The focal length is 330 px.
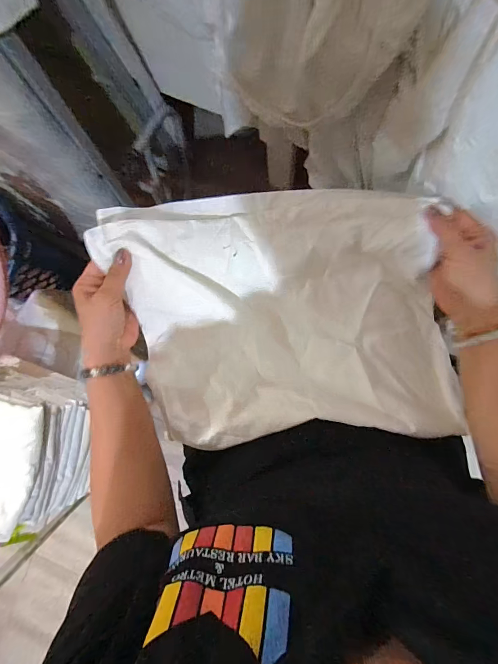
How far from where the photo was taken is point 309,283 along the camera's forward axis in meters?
0.47

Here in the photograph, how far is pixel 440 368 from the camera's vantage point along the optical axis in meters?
0.44

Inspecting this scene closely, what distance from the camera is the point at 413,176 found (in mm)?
505

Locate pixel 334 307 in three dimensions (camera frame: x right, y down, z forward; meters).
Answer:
(0.116, -0.032, 0.462)

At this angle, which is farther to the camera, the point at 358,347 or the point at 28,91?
the point at 28,91

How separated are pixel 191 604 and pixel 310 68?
0.54 meters

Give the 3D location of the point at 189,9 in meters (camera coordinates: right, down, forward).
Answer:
(-0.073, -0.390, 0.429)

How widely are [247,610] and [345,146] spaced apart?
0.65 meters

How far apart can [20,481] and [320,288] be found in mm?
517

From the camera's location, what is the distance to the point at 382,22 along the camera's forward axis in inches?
13.31

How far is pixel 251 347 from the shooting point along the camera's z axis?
0.46 metres

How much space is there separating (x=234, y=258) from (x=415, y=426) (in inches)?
11.72

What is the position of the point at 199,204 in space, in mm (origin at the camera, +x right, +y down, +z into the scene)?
(-65, -164, 443)

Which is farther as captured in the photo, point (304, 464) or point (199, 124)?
point (199, 124)

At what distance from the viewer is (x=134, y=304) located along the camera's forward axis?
0.42 metres

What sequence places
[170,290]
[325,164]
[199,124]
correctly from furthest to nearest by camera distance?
[199,124], [325,164], [170,290]

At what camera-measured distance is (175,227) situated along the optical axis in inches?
15.92

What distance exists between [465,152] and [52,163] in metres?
0.65

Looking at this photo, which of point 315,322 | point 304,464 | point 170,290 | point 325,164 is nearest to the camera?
point 304,464

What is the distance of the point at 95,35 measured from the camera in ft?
1.82

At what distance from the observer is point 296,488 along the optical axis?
0.36 meters

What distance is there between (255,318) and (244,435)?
160mm

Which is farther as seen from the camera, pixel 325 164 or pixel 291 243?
pixel 325 164
